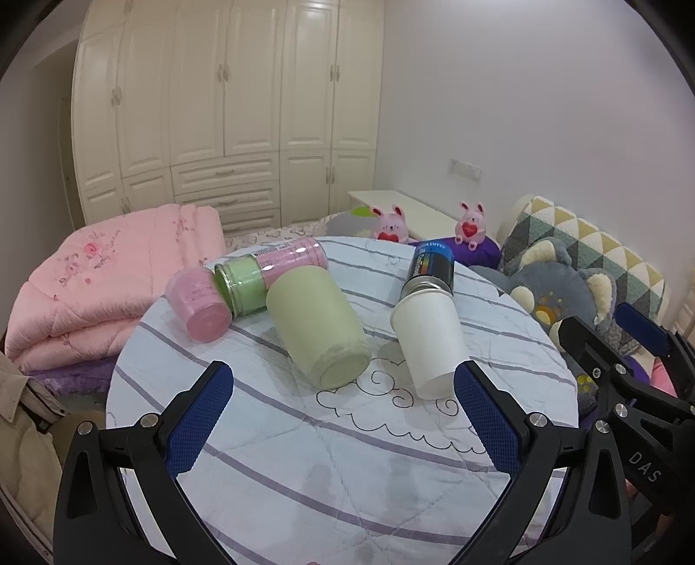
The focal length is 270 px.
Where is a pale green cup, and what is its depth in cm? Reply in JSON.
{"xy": [317, 324], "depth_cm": 22.2}
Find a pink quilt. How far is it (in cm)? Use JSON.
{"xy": [112, 254], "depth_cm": 72.9}
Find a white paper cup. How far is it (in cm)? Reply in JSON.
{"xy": [425, 324], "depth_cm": 22.9}
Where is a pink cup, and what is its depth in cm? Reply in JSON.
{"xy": [191, 293], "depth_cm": 25.2}
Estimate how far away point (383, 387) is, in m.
0.237
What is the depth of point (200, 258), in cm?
86.5
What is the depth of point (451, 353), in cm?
20.7
